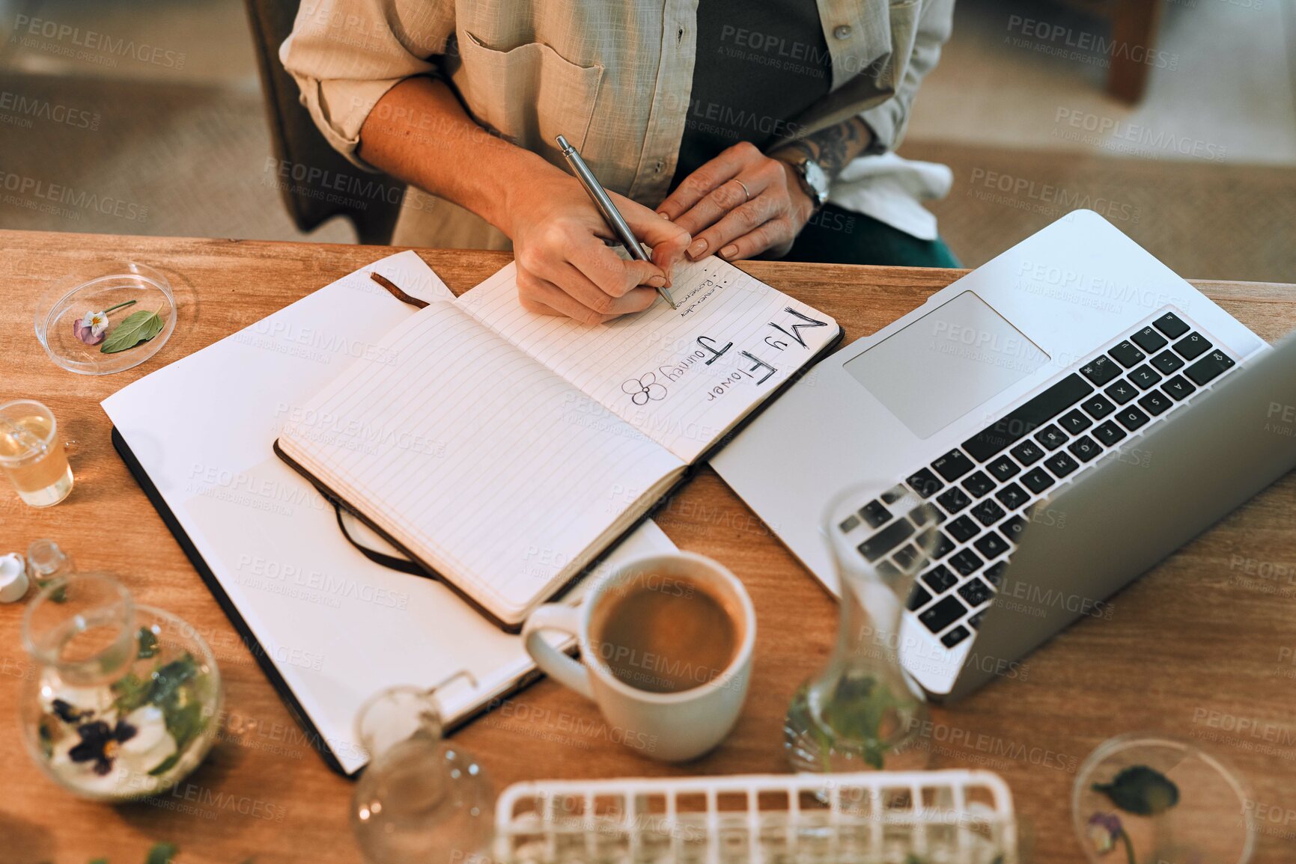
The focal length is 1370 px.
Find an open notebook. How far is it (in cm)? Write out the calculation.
Location: (543, 425)
Edge pixels: (329, 495), (838, 328)
Size in pixels = √((838 - 329)² + (495 - 328)²) = 536 px
Physical size ≈ 28.0 cm
Distance = focal length · physical size / size in pixels = 1370 · 28.0 / 536 = 71.6 cm
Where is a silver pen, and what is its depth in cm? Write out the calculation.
Location: (606, 207)
Edge pixels: (558, 136), (675, 307)
Size in pixels = √((675 - 558)² + (307 - 136)²) = 207 px
Physical size ≈ 11.8 cm
Distance = focal length · physical size / size in pixels = 1370 · 11.8 / 207 = 78.1 cm
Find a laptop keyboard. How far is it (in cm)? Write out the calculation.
Location: (1029, 467)
Edge pixels: (881, 568), (1196, 331)
Size in pixels = √((1196 - 881)² + (568 - 331)²) = 394 px
Physical size ≈ 20.2 cm
Distance = focal length · physical size / size in pixels = 1370 · 20.2 / 394 = 70.2 cm
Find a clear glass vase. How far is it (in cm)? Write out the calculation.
Location: (867, 639)
Edge pixels: (849, 768), (888, 483)
Size in pixels = √((888 - 849)² + (768 - 483)²) = 288 px
Physical size ≈ 12.7 cm
Distance = focal length · physical size / size in pixels = 1370 · 12.7 / 288 = 60.4 cm
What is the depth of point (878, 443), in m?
0.720
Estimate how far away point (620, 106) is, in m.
0.864
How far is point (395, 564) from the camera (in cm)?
67.7
